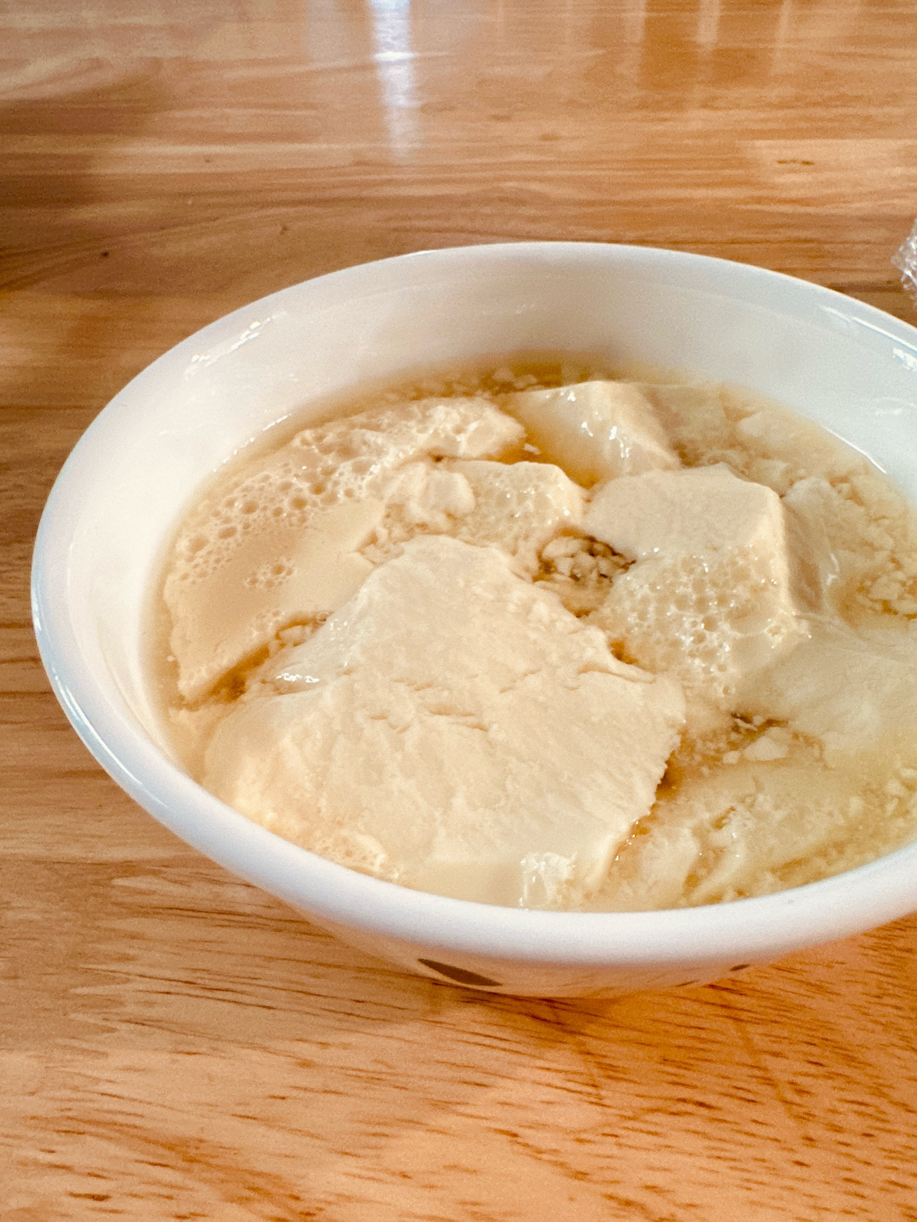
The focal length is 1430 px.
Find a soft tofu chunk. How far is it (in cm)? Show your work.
Pixel: (453, 734)
Edges: (226, 720), (670, 749)
Size in the image = √((670 - 226)² + (749 - 720)²) = 445 px
True size ≈ 6.0 cm
Distance from the camera = focal length × true size / size in the image = 1430 × 6.0 / 445 = 19.3 cm
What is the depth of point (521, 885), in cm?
18.2
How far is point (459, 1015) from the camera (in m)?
0.189
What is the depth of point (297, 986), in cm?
19.2
